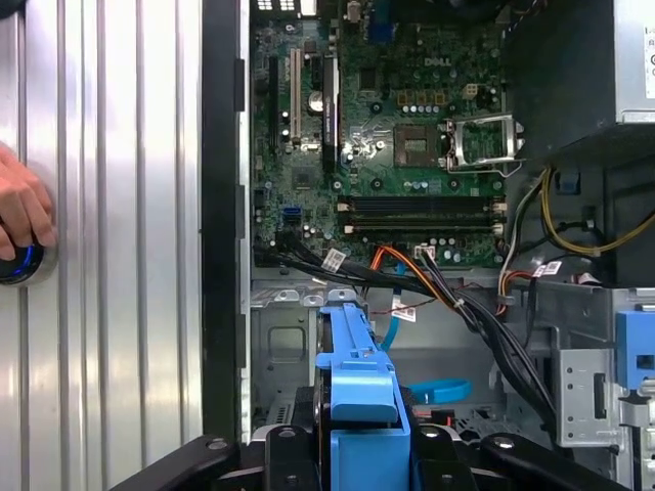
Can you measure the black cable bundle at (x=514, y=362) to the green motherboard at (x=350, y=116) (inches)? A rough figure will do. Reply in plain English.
The actual distance between the black cable bundle at (x=514, y=362) and the green motherboard at (x=350, y=116) is close to 10 inches.

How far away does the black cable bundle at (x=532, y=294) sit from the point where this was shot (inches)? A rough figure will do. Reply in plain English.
The distance between the lens and the black cable bundle at (x=532, y=294) is 13 inches.

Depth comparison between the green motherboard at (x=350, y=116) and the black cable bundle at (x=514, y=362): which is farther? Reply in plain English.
Of the green motherboard at (x=350, y=116) and the black cable bundle at (x=514, y=362), the one farther from the camera is the green motherboard.

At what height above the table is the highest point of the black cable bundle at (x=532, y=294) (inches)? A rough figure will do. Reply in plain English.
The top of the black cable bundle at (x=532, y=294) is 3 inches above the table.

